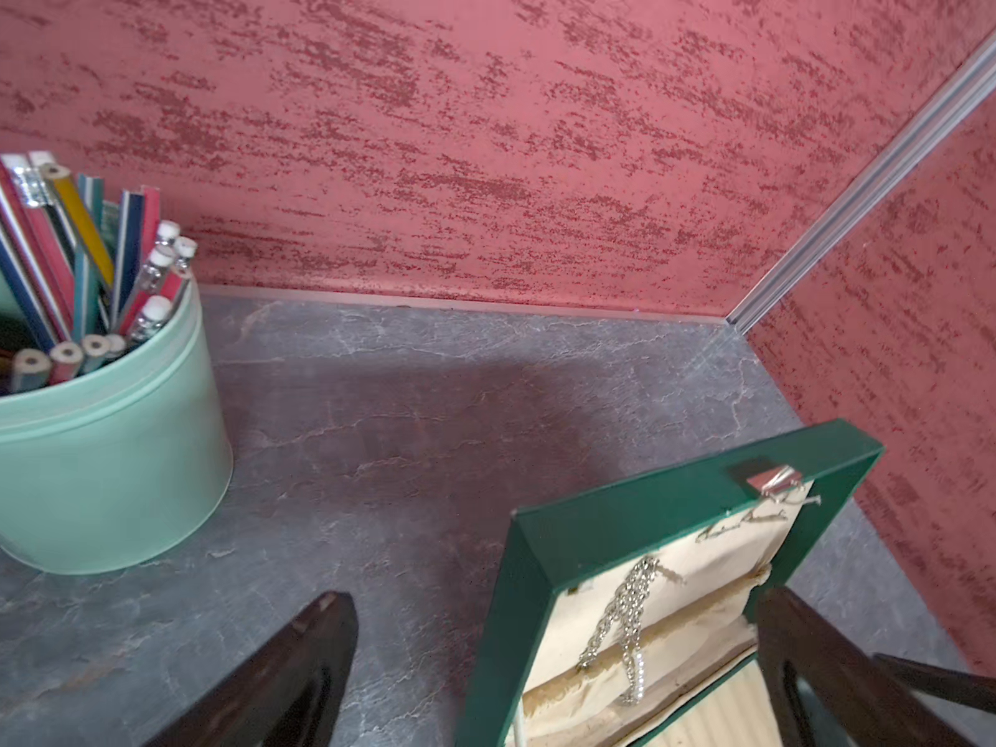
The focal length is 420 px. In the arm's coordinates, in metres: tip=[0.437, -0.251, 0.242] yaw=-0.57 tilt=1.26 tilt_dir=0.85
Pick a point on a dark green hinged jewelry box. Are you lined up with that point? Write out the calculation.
Dark green hinged jewelry box: pixel (643, 574)
Where the gripper would land if lowered vertically: (389, 721)
Offset right in the picture ~ 0.081 m
Offset up in the picture ~ 0.042 m
Picture right, in the arm's axes = (cos(yaw), sin(yaw)) = (cos(-0.57), sin(-0.57)) = (0.842, -0.540)
Picture up, in the arm's axes = (-sin(yaw), cos(yaw)) = (0.540, 0.842)
Move = offset right * picture right + offset up * picture up = 0.081 * (0.842, -0.540) + 0.042 * (0.540, 0.842) = (0.091, -0.008) m
Goal = tip + move = (0.437, -0.251) + (0.091, -0.008) = (0.528, -0.259) m
Length of the move = sqrt(0.091**2 + (-0.008)**2) = 0.091 m
Lined up (within 0.02 m)? 0.091 >= 0.02, so no
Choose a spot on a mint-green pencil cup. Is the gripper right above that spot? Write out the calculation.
Mint-green pencil cup: pixel (95, 460)
Where the gripper would land if lowered vertically: (389, 721)
Offset right in the picture ~ -0.150 m
Offset up in the picture ~ 0.064 m
Picture right, in the arm's axes = (cos(yaw), sin(yaw)) = (cos(-0.57), sin(-0.57)) = (0.842, -0.540)
Picture up, in the arm's axes = (-sin(yaw), cos(yaw)) = (0.540, 0.842)
Move = offset right * picture right + offset up * picture up = -0.150 * (0.842, -0.540) + 0.064 * (0.540, 0.842) = (-0.092, 0.135) m
Goal = tip + move = (0.437, -0.251) + (-0.092, 0.135) = (0.345, -0.116) m
Length of the move = sqrt((-0.092)**2 + 0.135**2) = 0.163 m
Lined up (within 0.02 m)? 0.163 >= 0.02, so no
